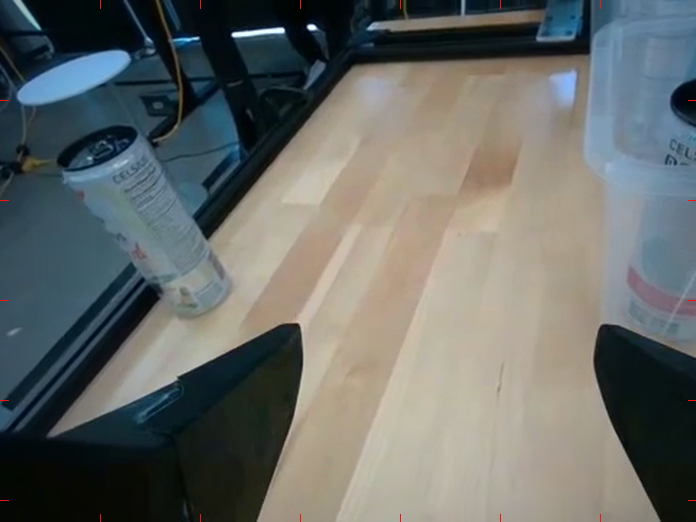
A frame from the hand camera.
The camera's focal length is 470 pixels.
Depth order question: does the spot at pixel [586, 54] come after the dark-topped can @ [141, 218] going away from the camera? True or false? true
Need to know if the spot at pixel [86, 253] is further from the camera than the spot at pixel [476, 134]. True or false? true
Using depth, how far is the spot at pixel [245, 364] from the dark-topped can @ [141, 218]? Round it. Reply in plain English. The Euclidean distance from the spot at pixel [245, 364] to the dark-topped can @ [141, 218] measures 0.29 meters.
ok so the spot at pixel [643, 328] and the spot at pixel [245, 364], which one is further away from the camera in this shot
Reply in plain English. Of the spot at pixel [643, 328] and the spot at pixel [245, 364], the one with the larger depth is the spot at pixel [643, 328].
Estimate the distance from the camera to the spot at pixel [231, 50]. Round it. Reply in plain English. Measured from the camera, the spot at pixel [231, 50] is 2.15 meters away.
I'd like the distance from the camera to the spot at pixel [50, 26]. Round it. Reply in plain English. The depth of the spot at pixel [50, 26] is 3.71 meters.
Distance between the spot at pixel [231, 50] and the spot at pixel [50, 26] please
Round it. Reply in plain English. The straight-line distance between the spot at pixel [231, 50] and the spot at pixel [50, 26] is 2.44 meters.
